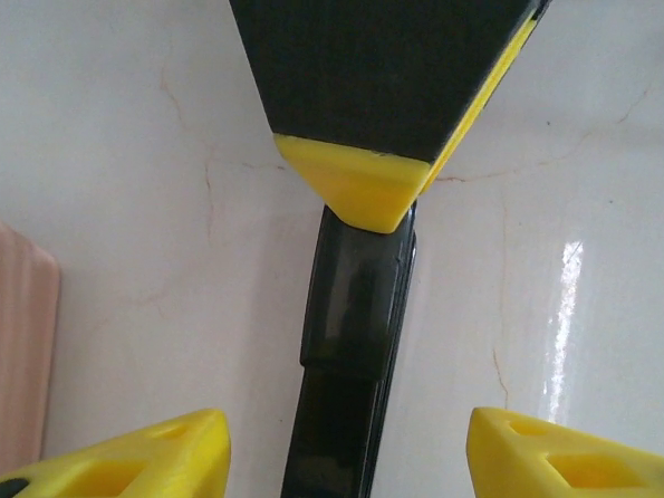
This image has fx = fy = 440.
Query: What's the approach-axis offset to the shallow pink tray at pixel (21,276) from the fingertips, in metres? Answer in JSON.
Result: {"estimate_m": 0.078}
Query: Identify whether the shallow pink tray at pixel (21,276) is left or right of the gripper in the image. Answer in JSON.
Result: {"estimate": "left"}
